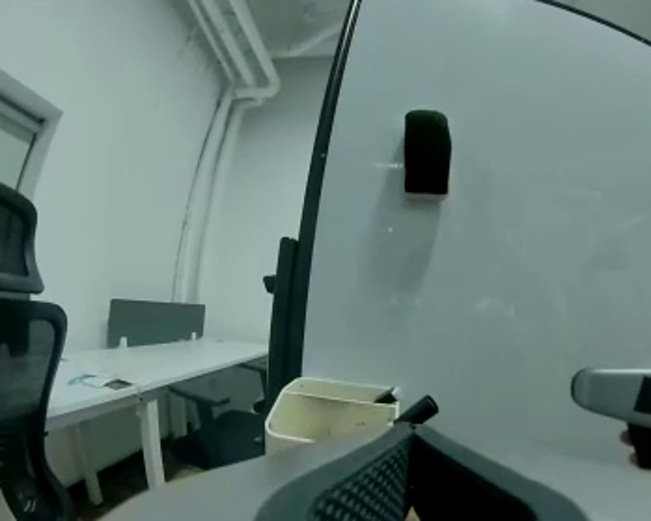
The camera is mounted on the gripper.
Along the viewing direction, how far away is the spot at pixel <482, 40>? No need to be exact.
351 mm
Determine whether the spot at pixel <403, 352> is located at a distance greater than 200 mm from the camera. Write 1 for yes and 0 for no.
1
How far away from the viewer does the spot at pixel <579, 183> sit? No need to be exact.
278 mm
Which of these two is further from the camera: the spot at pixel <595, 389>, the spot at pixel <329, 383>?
the spot at pixel <329, 383>
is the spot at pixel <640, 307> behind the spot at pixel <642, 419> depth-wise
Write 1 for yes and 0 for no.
1
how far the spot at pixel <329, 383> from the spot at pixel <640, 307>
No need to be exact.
443 mm
